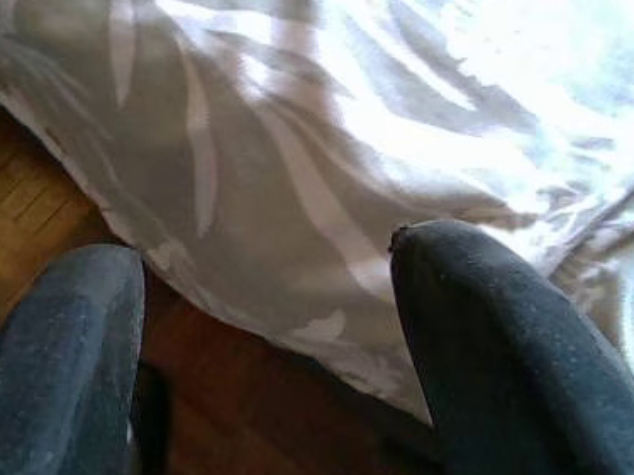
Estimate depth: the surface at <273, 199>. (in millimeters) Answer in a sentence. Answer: It's 314 mm away.
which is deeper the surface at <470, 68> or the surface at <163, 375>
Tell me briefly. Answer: The surface at <163, 375>, I'd say.
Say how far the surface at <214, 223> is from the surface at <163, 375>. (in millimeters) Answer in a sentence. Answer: My estimate is 386 mm.
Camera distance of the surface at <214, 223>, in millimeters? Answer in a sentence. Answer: That's 332 mm.
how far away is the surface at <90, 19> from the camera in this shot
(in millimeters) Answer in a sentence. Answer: That's 304 mm.
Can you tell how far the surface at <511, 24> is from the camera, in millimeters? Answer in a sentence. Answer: The depth is 297 mm.
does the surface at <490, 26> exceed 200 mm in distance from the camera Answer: yep
